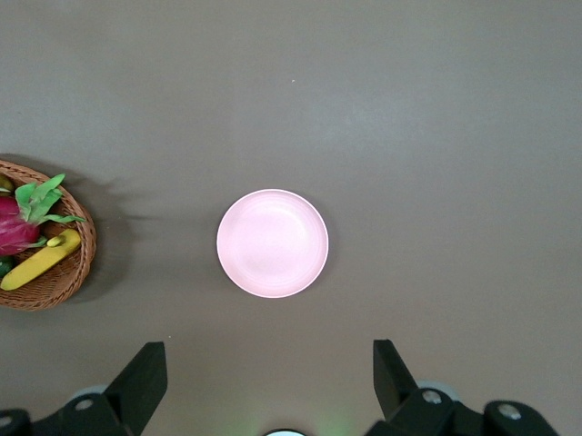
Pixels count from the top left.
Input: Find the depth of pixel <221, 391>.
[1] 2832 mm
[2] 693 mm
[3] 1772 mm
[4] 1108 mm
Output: 2
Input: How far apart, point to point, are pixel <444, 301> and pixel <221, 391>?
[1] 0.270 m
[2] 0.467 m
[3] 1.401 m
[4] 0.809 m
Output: 2
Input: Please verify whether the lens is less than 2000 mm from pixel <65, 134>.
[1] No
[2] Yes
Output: 2
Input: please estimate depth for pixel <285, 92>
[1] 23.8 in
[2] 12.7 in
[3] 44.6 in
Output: 1
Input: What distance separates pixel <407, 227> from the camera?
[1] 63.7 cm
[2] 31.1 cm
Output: 1
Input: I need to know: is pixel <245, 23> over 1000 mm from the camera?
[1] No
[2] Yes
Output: 1
